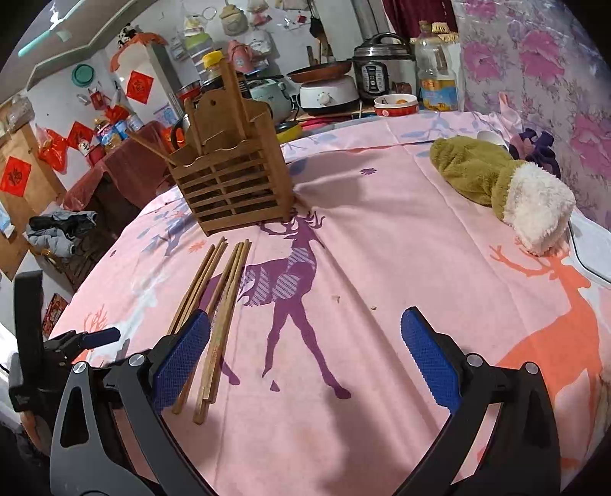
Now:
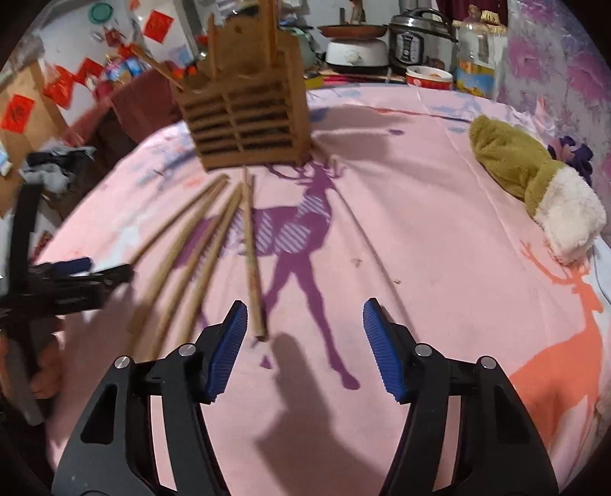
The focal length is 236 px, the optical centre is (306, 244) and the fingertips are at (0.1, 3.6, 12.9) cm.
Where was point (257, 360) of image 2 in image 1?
[267, 385]
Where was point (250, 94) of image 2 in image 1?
[233, 164]
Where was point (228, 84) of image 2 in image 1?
[212, 157]
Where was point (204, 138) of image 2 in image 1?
[200, 206]
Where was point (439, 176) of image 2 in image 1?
[409, 206]
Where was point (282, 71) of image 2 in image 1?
[256, 141]
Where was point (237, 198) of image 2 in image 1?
[237, 257]
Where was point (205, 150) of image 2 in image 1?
[202, 216]
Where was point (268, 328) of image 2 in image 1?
[274, 361]
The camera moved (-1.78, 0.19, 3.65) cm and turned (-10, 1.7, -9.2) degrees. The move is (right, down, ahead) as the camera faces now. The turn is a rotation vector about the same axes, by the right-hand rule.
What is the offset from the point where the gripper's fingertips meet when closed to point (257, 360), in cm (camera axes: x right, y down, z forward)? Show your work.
In image 1: (267, 385)
Lens distortion: too large to triangulate
Depth ≈ 12.4 cm
Right of the camera ≈ -2.8 cm
Down from the camera ≈ 6.8 cm
Offset = (right, down, depth) - fingertips = (-2.8, 6.8, 12.4) - (0.1, 3.6, 12.9) = (-2.9, 3.2, -0.5) cm
Would the fingertips close on that exact spot? no
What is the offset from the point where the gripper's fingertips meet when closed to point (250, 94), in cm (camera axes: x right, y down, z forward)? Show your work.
In image 1: (233, 164)
Lens distortion: too large to triangulate
Depth ≈ 20.5 cm
Right of the camera ≈ -5.8 cm
Down from the camera ≈ -15.7 cm
Offset = (right, down, depth) - fingertips = (-5.8, -15.7, 20.5) - (0.1, 3.6, 12.9) = (-5.9, -19.3, 7.6) cm
Would the fingertips close on that exact spot? no
